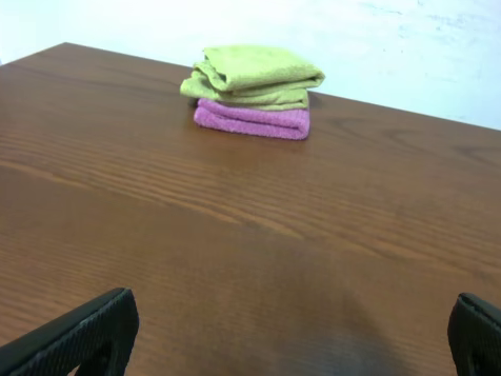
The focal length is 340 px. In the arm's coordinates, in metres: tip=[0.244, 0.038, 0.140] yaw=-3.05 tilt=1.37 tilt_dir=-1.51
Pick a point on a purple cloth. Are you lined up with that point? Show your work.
Purple cloth: at (284, 123)
Spot straight below the gripper: below the picture
Error right in the picture ≈ 0.009 m
Error up in the picture ≈ 0.357 m
Picture right, in the arm's axes = (cos(yaw), sin(yaw)) = (cos(-3.05), sin(-3.05)) = (-0.996, -0.091)
Picture up, in the arm's axes = (-sin(yaw), cos(yaw)) = (0.091, -0.996)
Move = error right × picture right + error up × picture up = 0.009 × (-0.996, -0.091) + 0.357 × (0.091, -0.996) = (0.024, -0.356) m
Target = tip + move = (0.244, 0.038) + (0.024, -0.356) = (0.268, -0.318) m
Distance to move = √(0.024² + (-0.356)²) = 0.357 m
Lined up (within 0.02 m)? 0.357 ≥ 0.02, so no
